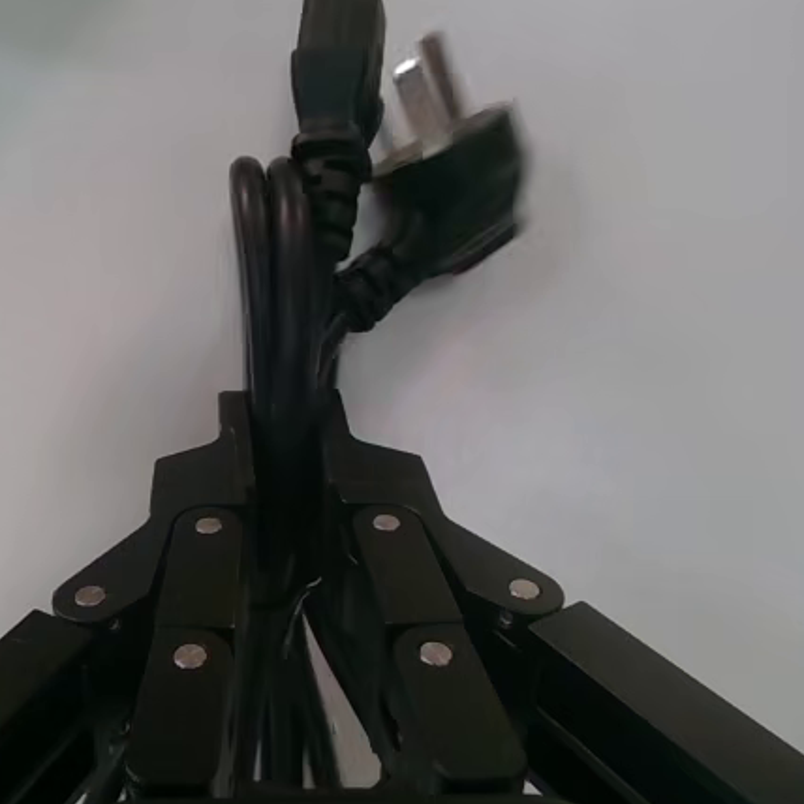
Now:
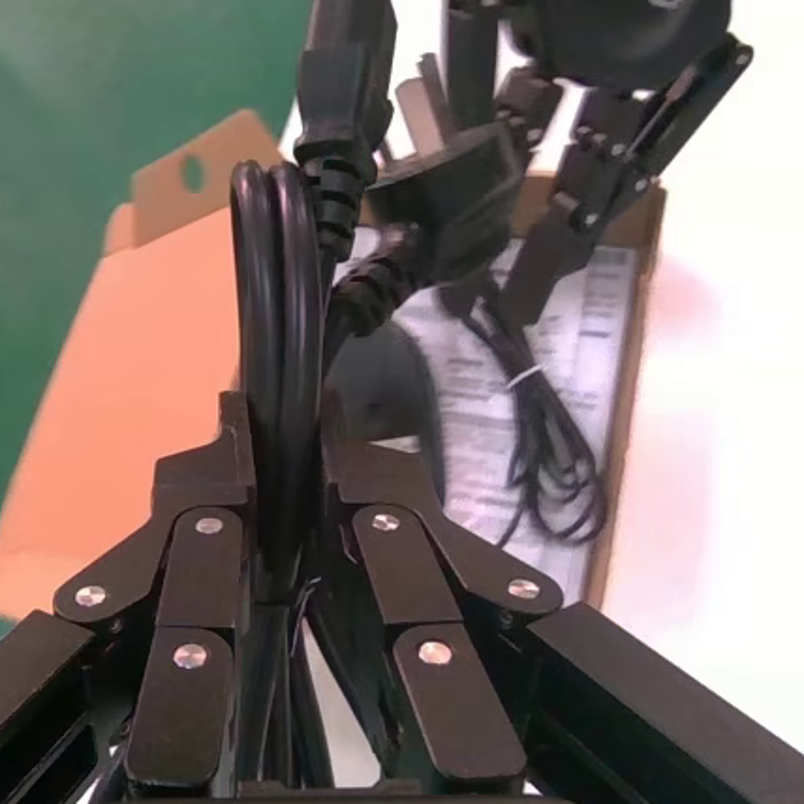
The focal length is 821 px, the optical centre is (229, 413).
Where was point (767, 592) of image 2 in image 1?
out of view
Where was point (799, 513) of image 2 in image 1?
out of view
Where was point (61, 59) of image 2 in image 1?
out of view
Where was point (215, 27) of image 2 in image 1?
out of view
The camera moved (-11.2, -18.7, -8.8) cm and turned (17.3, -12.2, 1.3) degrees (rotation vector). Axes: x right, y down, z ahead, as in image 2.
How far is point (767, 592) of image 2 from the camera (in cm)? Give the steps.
In image 1: out of view, so can't triangulate
Estimated depth ≈ 34.7 cm
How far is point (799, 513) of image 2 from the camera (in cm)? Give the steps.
In image 1: out of view, so can't triangulate
Estimated depth ≈ 35.5 cm
